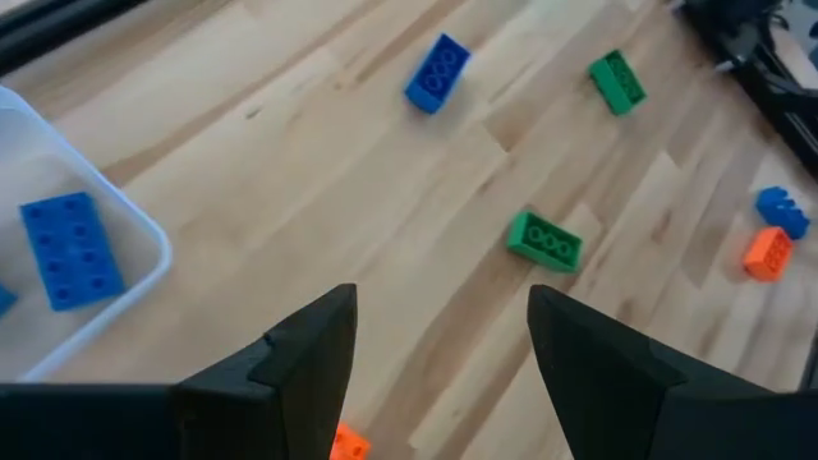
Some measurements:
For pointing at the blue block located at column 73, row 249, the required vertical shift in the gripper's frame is down.
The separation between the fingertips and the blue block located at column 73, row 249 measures 24.2 centimetres.
